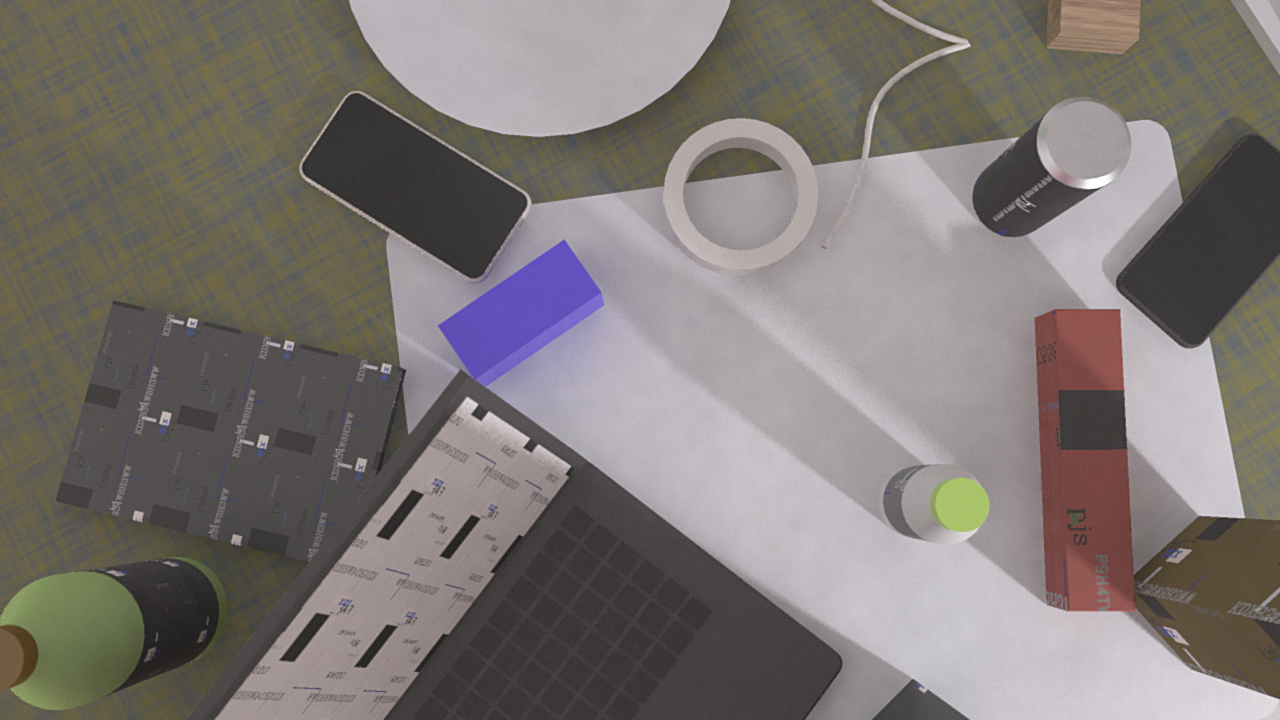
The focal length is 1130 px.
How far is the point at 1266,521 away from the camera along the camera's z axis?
656mm

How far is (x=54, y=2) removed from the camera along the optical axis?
78.0 cm

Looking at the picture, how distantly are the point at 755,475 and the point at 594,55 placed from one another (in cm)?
30.4

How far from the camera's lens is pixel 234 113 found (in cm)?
77.1

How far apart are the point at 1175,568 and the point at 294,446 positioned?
561 millimetres

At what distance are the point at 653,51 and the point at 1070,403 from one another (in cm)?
35.6

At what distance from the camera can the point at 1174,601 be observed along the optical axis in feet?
2.155

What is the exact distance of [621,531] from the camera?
728 mm

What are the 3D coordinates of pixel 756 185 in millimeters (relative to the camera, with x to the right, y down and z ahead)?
(79, -118, 764)

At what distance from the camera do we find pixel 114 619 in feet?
1.929

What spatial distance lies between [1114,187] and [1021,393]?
0.155 metres

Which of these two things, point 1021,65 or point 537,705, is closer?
point 537,705

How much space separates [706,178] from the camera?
0.765 m

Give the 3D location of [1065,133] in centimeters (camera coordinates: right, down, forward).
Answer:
(23.7, -12.6, 63.0)

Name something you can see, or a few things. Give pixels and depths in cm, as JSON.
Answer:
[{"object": "bottle", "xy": [933, 503], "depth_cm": 63.3}, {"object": "book", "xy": [227, 432], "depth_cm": 73.6}]

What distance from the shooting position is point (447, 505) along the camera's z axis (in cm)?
61.0

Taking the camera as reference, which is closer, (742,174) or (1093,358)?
(1093,358)
